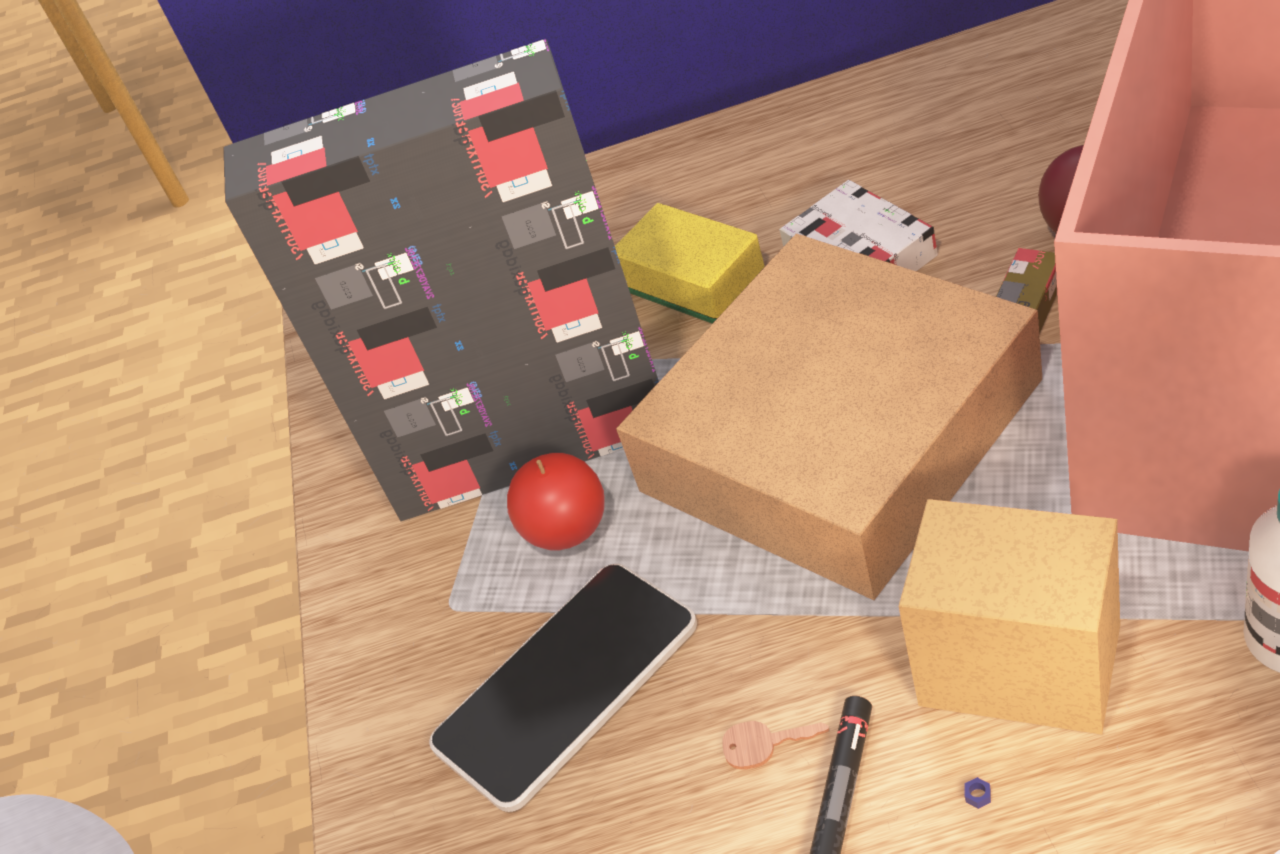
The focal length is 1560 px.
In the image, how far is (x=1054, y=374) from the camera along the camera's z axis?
988 mm

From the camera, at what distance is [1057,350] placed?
1002 millimetres

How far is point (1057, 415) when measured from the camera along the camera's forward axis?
96.5 centimetres

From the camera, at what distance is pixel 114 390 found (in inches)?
86.18

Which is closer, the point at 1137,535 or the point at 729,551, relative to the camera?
the point at 1137,535

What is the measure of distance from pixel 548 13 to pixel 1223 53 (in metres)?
0.52

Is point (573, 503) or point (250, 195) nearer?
point (250, 195)

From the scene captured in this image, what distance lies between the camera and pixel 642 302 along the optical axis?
1130 mm

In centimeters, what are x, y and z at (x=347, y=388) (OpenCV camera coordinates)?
(-17.8, -2.3, 94.8)

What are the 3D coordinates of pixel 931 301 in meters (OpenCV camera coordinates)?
(0.181, -0.078, 0.970)

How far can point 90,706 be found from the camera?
5.912ft

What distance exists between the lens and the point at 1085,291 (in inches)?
30.21

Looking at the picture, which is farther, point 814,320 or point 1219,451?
point 814,320

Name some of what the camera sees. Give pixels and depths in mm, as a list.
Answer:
- box (834, 409): 928 mm
- nut (974, 786): 808 mm

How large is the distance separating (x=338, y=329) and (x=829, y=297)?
12.15 inches

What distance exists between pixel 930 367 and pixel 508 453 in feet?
0.91

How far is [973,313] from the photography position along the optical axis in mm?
954

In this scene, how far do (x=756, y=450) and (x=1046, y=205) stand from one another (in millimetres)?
283
